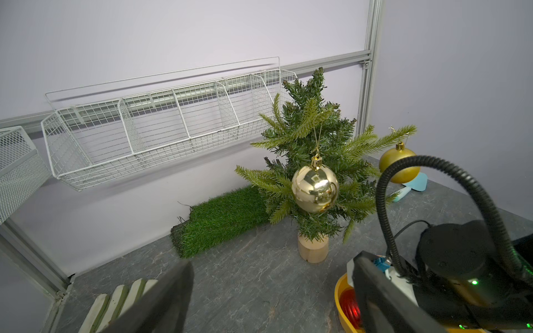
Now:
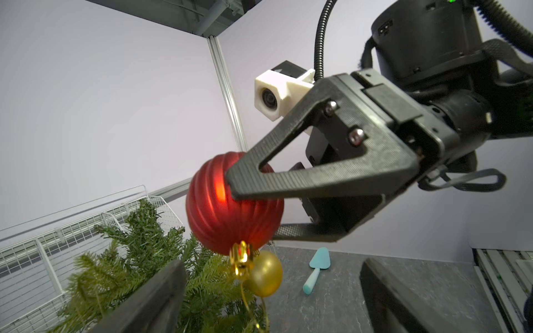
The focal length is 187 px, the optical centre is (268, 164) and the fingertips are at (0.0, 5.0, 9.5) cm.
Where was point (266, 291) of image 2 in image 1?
[401, 179]
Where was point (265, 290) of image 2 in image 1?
[400, 178]
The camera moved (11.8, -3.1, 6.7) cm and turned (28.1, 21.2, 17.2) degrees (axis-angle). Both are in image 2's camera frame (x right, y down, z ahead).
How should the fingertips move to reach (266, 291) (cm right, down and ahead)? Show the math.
Match in image 1: (401, 179)
Lens distortion: small
Without the rotation = (401, 179) rotated by (-28.1, -21.2, -17.2) degrees = (336, 240)
Parallax in x = 336 - 266 = 70 px
Pixels from centre = 336 - 268 = 68 px
Depth = (focal length * move right - pixels from centre * move ahead) / parallax = (187 * 11.8 - 68 * 6.7) / 70 = (2206.6 - 455.6) / 70 = 1751 / 70 = 25.0 cm
Right of the camera: about -0.3 cm
Down from the camera: about 16.0 cm
From the fingertips = (right, down, depth) - fingertips = (-0.3, 16.0, 25.0) - (0.0, 5.0, 9.5) = (-0.3, 11.0, 15.5) cm
Between the fingers? no
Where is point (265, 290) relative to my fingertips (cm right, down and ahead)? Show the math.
Match in image 1: (400, 178)
Lens distortion: small
Without the rotation = (400, 178) rotated by (-28.1, -21.2, -17.2) degrees = (335, 239)
Parallax in x = 335 - 265 = 70 px
Pixels from centre = 335 - 268 = 67 px
Depth = (focal length * move right - pixels from centre * move ahead) / parallax = (187 * 11.8 - 67 * 6.7) / 70 = (2206.6 - 448.9) / 70 = 1757.7 / 70 = 25.1 cm
Right of the camera: about -0.5 cm
Down from the camera: about 16.0 cm
From the fingertips = (right, down, depth) - fingertips = (-0.5, 16.0, 25.1) - (0.0, 5.0, 9.5) = (-0.5, 11.0, 15.6) cm
Between the fingers? no
